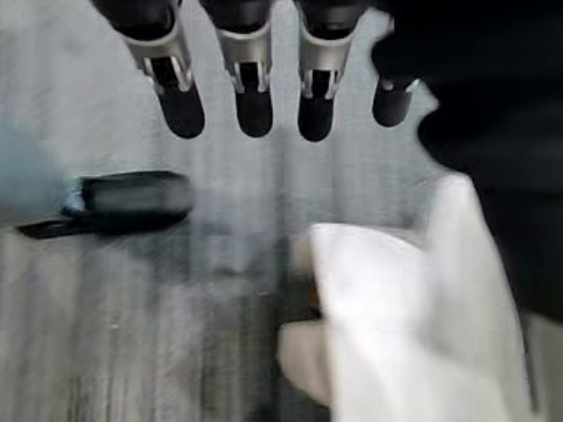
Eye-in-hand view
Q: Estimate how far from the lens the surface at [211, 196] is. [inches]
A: Close to 23.7in.
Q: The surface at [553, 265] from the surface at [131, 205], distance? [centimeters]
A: Best guess: 53.0cm.
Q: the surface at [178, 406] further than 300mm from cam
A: yes
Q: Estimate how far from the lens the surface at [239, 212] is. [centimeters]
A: That's 59.8cm.
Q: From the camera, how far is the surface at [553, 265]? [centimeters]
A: 7.3cm, roughly.
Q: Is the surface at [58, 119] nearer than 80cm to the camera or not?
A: yes
